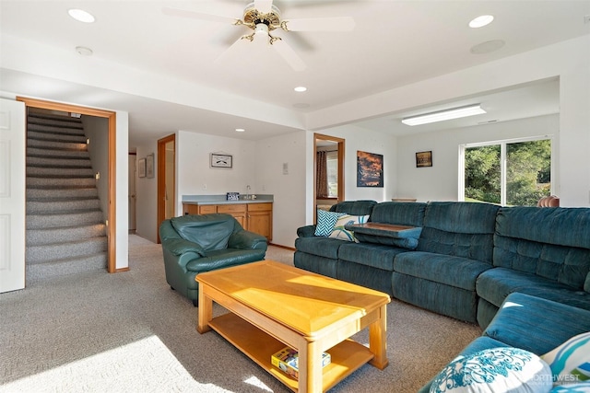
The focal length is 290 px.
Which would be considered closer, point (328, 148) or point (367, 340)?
point (367, 340)

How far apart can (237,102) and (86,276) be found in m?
3.02

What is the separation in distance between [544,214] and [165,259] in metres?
3.51

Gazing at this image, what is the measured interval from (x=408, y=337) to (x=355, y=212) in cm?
192

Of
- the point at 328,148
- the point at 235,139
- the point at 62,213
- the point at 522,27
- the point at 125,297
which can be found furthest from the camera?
the point at 328,148

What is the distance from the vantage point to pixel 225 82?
3.68 metres

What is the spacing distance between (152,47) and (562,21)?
3.51 metres

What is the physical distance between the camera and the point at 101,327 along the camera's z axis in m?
2.32

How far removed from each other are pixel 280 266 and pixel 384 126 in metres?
4.58

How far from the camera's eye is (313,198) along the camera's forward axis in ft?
17.6

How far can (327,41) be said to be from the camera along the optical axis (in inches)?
104

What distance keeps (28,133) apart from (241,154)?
157 inches

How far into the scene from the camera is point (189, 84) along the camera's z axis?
3.70 m

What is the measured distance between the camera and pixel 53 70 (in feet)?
9.16

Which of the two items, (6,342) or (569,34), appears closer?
(6,342)

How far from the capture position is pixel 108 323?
2.39 m

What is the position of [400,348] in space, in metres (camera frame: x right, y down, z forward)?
(0.73, 1.06, 2.03)

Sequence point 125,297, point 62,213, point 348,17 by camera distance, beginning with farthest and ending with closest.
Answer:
point 62,213, point 125,297, point 348,17

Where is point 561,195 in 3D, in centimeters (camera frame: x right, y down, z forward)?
(246, -1, 269)

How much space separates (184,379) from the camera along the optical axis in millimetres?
1683

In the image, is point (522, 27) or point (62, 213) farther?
point (62, 213)

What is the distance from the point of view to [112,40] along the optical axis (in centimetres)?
264

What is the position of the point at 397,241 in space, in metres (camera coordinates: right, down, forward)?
(1.06, 0.46, 3.00)
